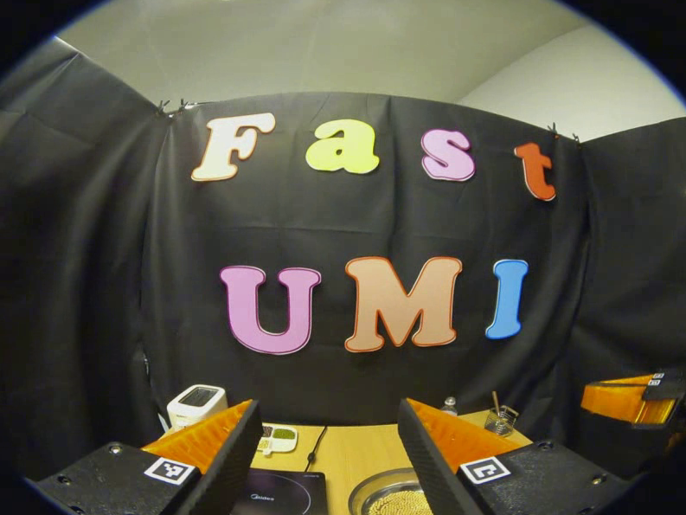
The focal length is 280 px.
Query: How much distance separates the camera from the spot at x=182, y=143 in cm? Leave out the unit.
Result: 83.9
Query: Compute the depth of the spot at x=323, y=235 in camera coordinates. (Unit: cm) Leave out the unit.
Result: 76.7
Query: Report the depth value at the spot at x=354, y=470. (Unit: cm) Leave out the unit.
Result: 51.5
